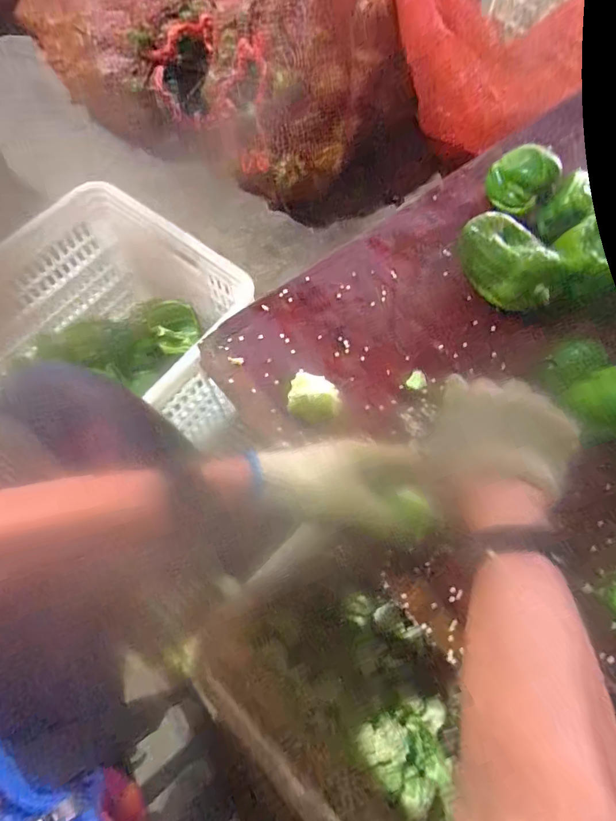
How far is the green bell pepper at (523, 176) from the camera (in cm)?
52.9
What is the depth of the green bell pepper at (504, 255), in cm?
48.3
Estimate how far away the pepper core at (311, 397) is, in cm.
44.2
